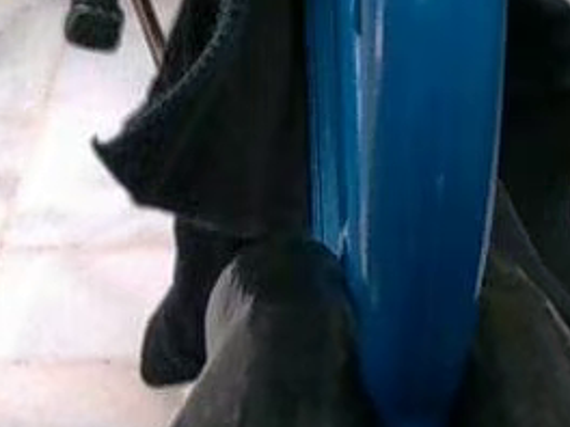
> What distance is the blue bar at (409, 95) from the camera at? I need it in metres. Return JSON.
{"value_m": 0.060}
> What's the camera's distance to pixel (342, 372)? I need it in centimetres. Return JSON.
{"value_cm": 6.5}
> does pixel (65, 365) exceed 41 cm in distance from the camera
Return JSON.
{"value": true}
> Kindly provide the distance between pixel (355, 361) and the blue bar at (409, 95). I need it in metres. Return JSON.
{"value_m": 0.021}
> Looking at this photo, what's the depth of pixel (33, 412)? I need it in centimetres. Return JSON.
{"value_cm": 91.6}
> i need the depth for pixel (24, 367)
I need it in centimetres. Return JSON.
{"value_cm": 94.6}
